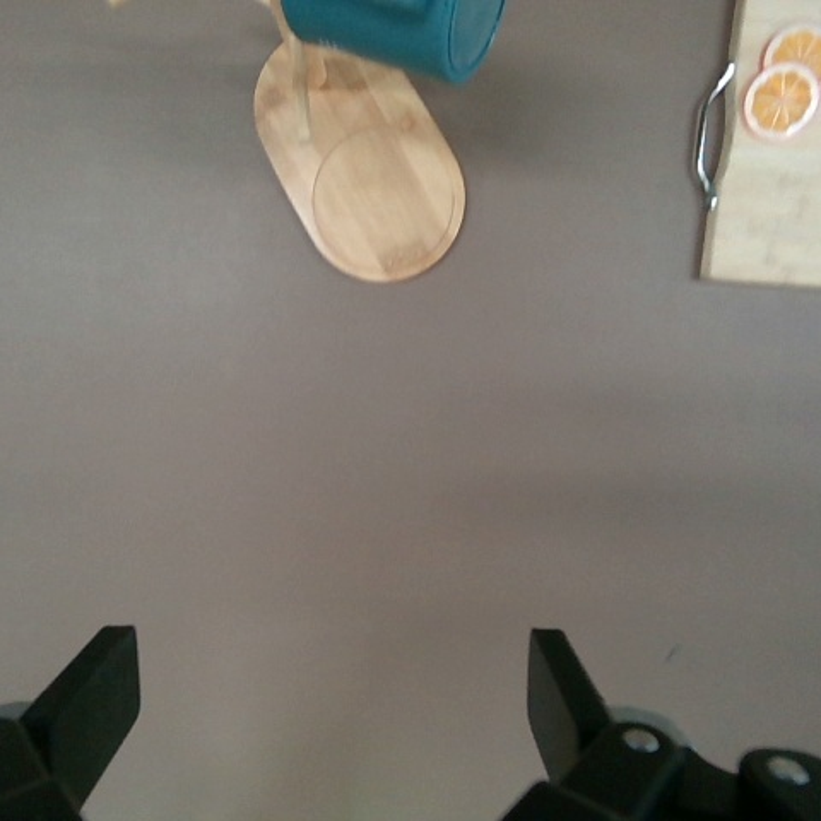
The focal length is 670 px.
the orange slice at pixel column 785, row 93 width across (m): 0.064
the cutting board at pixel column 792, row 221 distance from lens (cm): 55.6
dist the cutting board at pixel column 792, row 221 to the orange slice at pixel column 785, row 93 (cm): 10.3
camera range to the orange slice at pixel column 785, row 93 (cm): 53.7
